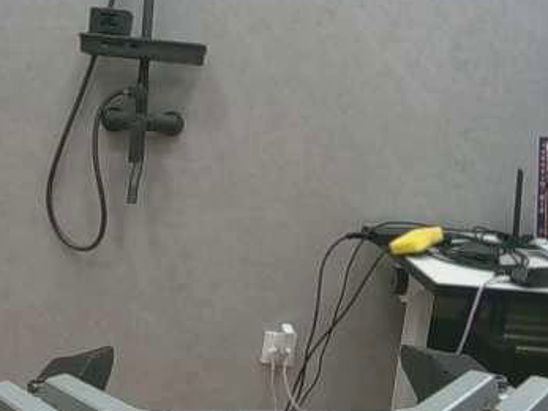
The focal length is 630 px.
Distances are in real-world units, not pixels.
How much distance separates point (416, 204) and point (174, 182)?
2.014ft

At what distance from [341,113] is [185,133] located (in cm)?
38.8

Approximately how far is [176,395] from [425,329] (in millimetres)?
683

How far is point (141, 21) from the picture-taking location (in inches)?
57.80

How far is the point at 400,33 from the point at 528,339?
77.2 cm

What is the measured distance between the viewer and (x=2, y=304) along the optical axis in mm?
1549

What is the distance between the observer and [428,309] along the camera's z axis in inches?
54.27

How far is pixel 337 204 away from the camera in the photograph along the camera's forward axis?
1598mm

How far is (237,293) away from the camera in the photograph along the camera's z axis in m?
1.609

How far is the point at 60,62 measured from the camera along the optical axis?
1468 mm

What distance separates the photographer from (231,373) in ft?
5.392

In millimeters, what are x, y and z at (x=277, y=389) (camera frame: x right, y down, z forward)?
(7, 491, 1662)

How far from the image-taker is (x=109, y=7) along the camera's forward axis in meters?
1.447

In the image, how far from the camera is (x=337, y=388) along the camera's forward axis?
1.676 m

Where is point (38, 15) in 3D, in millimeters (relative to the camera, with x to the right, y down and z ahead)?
(-558, -452, 1446)

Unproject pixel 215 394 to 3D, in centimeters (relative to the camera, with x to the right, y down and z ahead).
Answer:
(-15.7, 50.3, 164.9)

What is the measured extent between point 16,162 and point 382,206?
3.022ft

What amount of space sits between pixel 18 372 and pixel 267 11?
1115 mm
